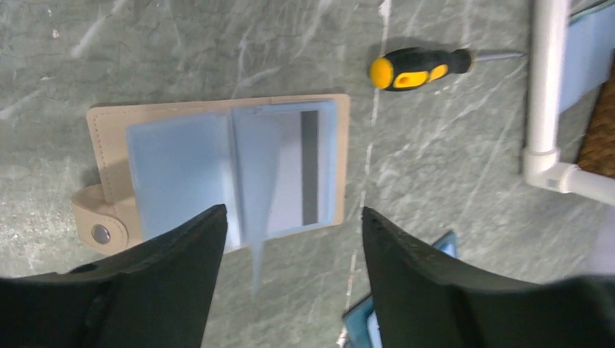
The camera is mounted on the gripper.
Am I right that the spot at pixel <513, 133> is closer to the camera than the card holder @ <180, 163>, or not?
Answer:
No
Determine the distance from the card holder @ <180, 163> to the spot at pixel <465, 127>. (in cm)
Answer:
27 centimeters
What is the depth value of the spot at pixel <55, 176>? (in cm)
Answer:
16 centimeters
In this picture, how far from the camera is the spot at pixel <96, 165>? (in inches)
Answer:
7 inches
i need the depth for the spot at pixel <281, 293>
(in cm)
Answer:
26 centimeters
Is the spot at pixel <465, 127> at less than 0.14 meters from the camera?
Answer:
No
